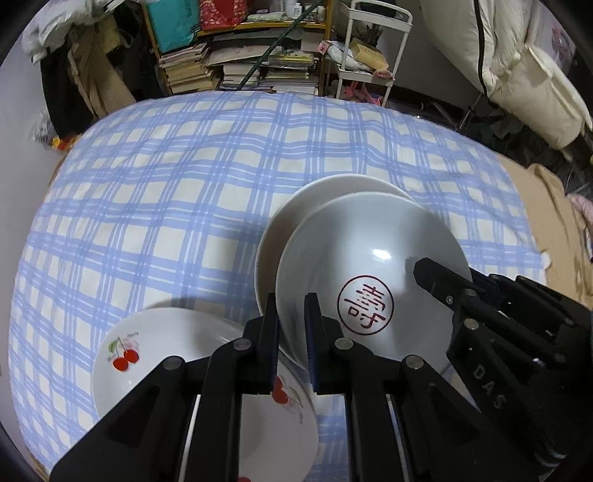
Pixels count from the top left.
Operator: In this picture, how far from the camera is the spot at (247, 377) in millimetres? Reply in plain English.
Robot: The camera is separated from the spot at (247, 377) by 66 mm.
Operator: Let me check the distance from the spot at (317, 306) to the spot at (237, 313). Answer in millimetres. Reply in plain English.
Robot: The distance of the spot at (317, 306) from the spot at (237, 313) is about 92 mm.
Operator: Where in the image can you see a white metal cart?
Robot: (364, 77)
